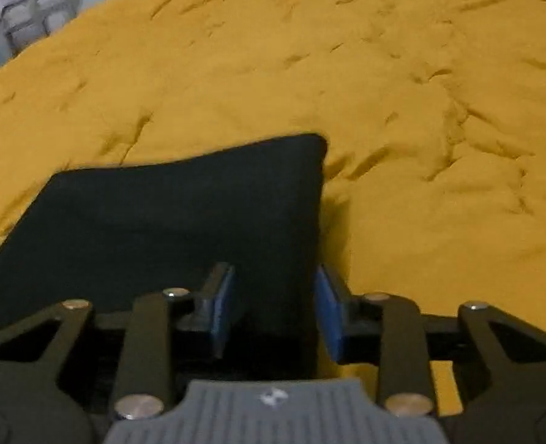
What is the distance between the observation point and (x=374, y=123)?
0.397 meters

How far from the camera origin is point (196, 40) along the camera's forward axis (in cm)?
96.1

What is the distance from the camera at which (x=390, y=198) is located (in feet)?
0.980

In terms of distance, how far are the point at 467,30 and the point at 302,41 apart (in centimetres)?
26.4

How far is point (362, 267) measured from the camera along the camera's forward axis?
244 mm

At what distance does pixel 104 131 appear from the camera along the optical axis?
572mm

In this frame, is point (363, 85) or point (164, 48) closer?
point (363, 85)

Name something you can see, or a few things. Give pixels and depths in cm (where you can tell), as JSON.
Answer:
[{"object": "yellow bedspread", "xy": [496, 122], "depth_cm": 35.3}, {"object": "pants", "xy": [171, 207]}]

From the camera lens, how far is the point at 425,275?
0.736ft

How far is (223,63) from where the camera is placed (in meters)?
0.713

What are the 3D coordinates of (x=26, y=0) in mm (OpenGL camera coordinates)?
(-1220, 1041, -1824)

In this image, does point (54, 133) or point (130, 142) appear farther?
point (54, 133)

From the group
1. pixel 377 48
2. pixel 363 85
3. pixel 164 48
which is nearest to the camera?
pixel 363 85

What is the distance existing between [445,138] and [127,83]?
621 mm

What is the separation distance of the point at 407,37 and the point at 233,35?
409mm

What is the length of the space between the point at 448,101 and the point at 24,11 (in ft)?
7.085

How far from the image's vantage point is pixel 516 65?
440mm

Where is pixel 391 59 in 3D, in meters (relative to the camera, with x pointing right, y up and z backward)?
(0.146, 0.197, -0.527)
